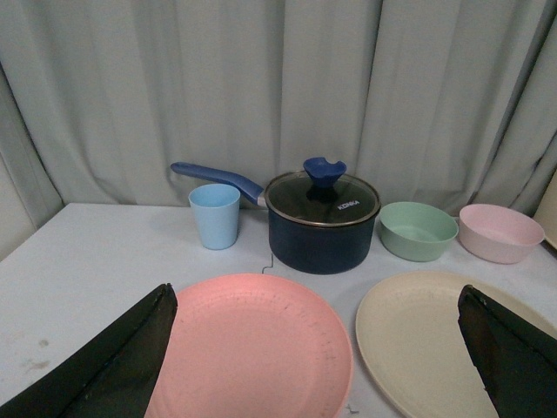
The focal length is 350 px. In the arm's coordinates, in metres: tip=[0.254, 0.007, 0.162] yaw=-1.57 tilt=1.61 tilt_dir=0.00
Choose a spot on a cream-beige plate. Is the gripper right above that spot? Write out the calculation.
Cream-beige plate: at (411, 341)
Spot straight below the gripper: below the image
Error right in the image ≈ 0.153 m
Error up in the image ≈ 0.200 m
Image right, in the arm's axes = (cos(yaw), sin(yaw)) = (cos(-1.57), sin(-1.57)) = (0.001, -1.000)
Image up, in the arm's axes = (-sin(yaw), cos(yaw)) = (1.000, 0.001)
Move = error right * image right + error up * image up = 0.153 * (0.001, -1.000) + 0.200 * (1.000, 0.001) = (0.200, -0.153) m
Goal = tip + move = (0.254, 0.007) + (0.200, -0.153) = (0.454, -0.146) m
Distance to move = sqrt(0.200^2 + (-0.153)^2) = 0.252 m
Lined up (within 0.02 m)? 0.252 >= 0.02, so no
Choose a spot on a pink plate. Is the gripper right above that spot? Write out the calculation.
Pink plate: at (259, 347)
Spot straight below the gripper: below the image
Error right in the image ≈ -0.020 m
Error up in the image ≈ 0.198 m
Image right, in the arm's axes = (cos(yaw), sin(yaw)) = (cos(-1.57), sin(-1.57)) = (0.001, -1.000)
Image up, in the arm's axes = (-sin(yaw), cos(yaw)) = (1.000, 0.001)
Move = error right * image right + error up * image up = -0.020 * (0.001, -1.000) + 0.198 * (1.000, 0.001) = (0.198, 0.020) m
Goal = tip + move = (0.254, 0.007) + (0.198, 0.020) = (0.452, 0.027) m
Distance to move = sqrt(0.198^2 + 0.020^2) = 0.199 m
Lined up (within 0.02 m)? 0.199 >= 0.02, so no
